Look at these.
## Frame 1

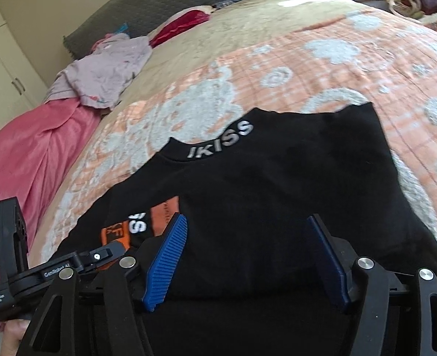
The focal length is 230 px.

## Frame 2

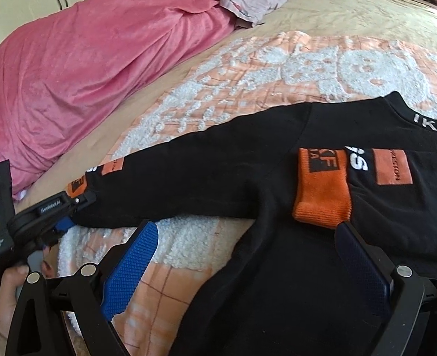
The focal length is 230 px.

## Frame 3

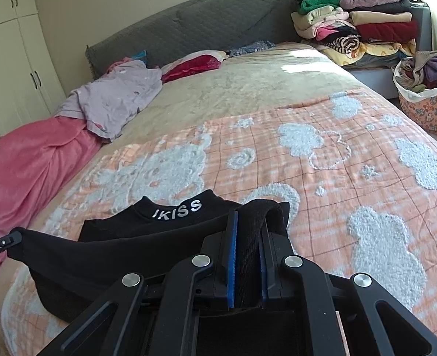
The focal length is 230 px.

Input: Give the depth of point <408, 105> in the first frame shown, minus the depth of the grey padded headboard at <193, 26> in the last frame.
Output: -1459 millimetres
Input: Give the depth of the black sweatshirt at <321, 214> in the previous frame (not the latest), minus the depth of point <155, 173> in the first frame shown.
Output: -144 millimetres
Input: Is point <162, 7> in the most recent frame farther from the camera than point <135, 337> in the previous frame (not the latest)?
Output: Yes
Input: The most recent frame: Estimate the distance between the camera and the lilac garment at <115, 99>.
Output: Roughly 997 millimetres
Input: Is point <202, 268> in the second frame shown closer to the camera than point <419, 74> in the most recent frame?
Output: Yes
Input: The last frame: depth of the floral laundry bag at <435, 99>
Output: Roughly 718 millimetres
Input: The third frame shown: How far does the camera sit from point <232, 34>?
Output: Roughly 1627 millimetres
